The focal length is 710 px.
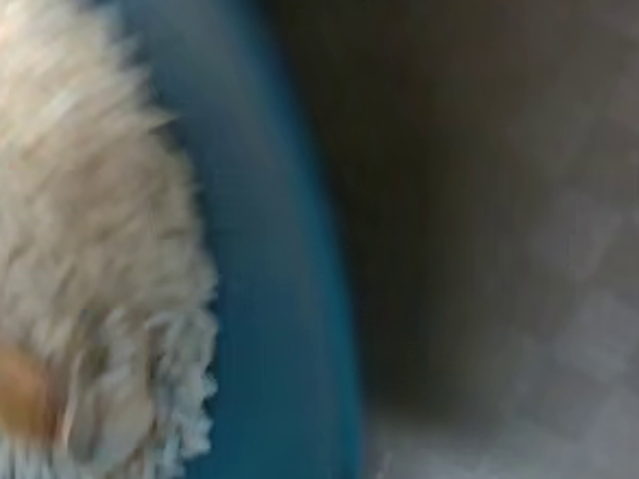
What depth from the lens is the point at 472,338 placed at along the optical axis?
116 mm

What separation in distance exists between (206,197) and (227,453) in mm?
43

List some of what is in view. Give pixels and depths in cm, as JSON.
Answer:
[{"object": "bowl", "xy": [243, 218], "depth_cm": 11.6}]

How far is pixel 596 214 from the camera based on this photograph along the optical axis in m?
0.116

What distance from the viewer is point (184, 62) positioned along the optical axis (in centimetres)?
11.6

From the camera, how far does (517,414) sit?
11.7 centimetres

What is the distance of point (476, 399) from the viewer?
4.58 inches

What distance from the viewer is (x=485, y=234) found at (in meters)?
0.116

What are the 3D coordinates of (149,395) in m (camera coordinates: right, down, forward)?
(-0.029, 0.027, 0.119)

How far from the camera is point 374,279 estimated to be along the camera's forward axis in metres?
0.116

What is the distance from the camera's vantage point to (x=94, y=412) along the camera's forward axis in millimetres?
119

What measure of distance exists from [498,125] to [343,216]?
0.029m

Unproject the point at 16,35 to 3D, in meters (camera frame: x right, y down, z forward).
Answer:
(-0.049, -0.033, 0.115)

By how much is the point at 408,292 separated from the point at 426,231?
10 mm

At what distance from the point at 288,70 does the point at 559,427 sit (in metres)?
0.074
